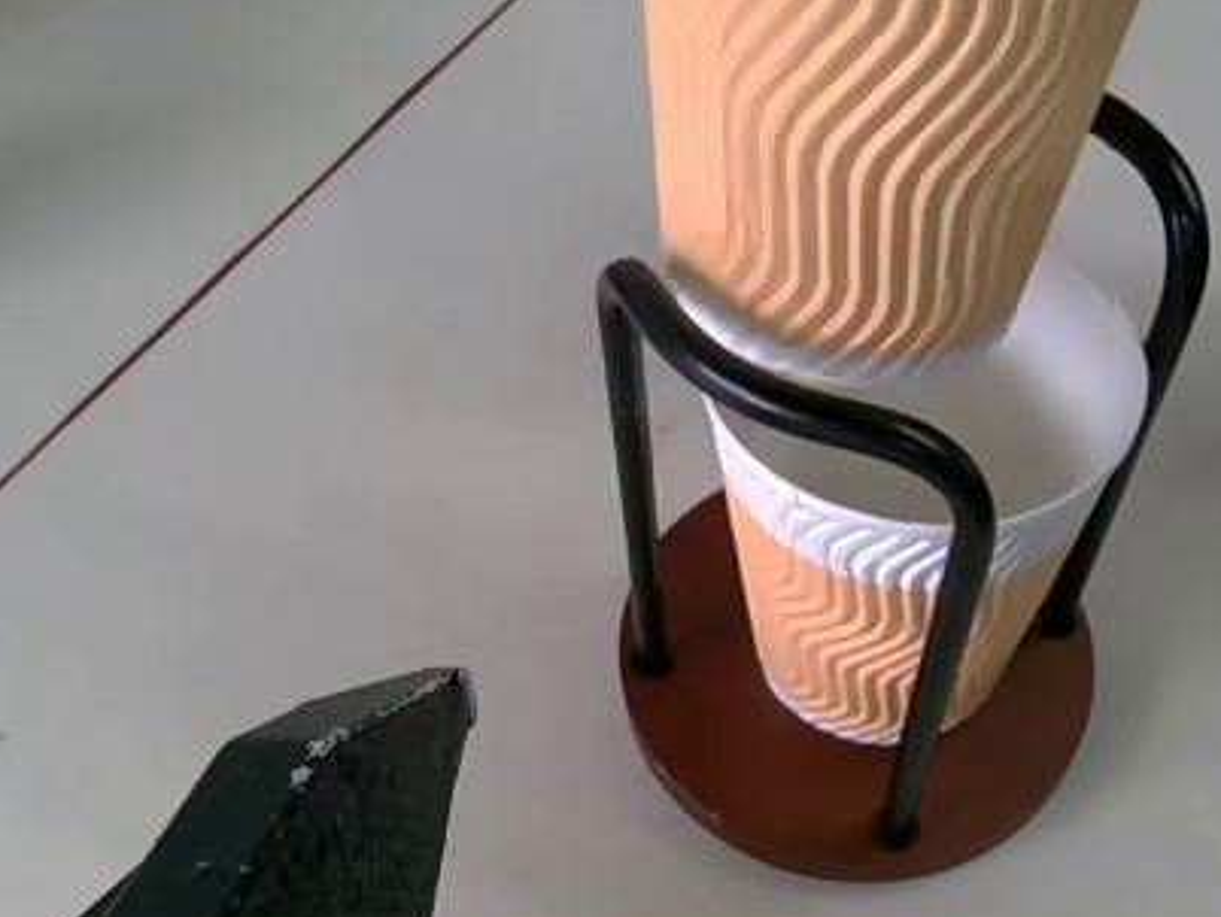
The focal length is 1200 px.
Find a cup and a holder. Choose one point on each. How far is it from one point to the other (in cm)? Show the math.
Cup: pixel (879, 59), depth ≈ 12.0 cm
Holder: pixel (779, 787), depth ≈ 23.4 cm
Offset in the image plane ≈ 8.9 cm
Depth offset = 23.4 - 12.0 = 11.4 cm
Straight-line distance = sqrt(offset in the image plane^2 + depth offset^2) = sqrt(8.9^2 + 11.4^2) = 14.5 cm
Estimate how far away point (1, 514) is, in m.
0.271
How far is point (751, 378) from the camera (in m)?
0.146
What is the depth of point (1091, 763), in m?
0.248
